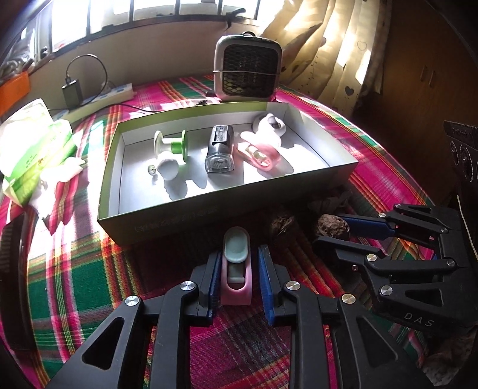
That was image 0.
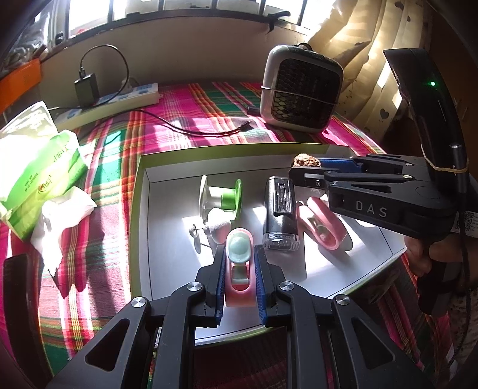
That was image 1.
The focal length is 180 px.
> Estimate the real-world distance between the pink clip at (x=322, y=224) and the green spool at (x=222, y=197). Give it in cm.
8.5
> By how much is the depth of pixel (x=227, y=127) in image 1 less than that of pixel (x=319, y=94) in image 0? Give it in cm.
37.5
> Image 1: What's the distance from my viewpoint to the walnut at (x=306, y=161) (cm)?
16.5
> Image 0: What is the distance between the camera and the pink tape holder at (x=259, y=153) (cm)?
17.5
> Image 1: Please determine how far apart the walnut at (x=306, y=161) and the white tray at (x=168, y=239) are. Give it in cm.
14.2
